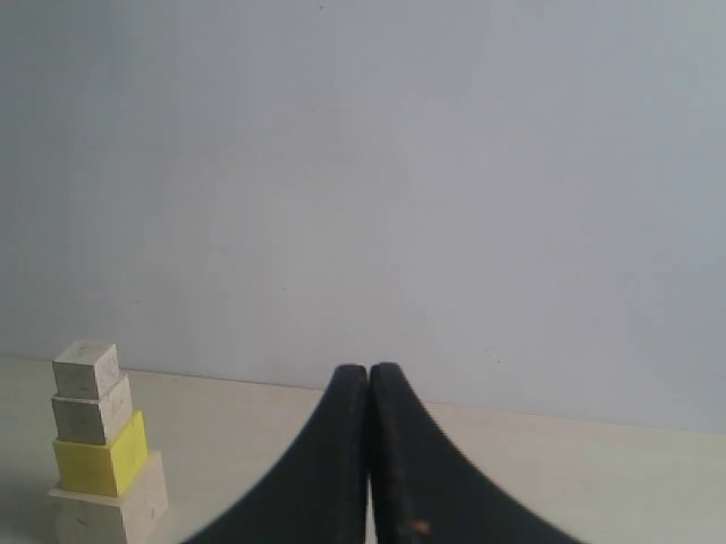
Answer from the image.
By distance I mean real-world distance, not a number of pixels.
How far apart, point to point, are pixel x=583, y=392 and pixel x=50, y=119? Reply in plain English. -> About 80.4 cm apart.
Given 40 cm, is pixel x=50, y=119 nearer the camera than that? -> Nope.
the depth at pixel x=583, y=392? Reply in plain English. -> Estimated at 76.4 cm.
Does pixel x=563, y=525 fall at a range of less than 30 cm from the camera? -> Nope.
